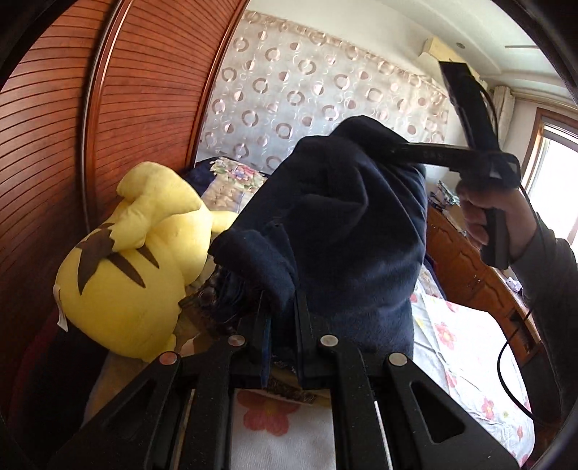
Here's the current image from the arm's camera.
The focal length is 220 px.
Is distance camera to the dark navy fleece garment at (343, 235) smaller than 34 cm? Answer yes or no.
yes

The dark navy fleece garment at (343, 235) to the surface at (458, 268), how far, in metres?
approx. 1.766 m

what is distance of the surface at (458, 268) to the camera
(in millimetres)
approx. 1318 mm

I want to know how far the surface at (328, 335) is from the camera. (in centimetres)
approx. 7.7 cm

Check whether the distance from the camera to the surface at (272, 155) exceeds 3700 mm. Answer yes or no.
no

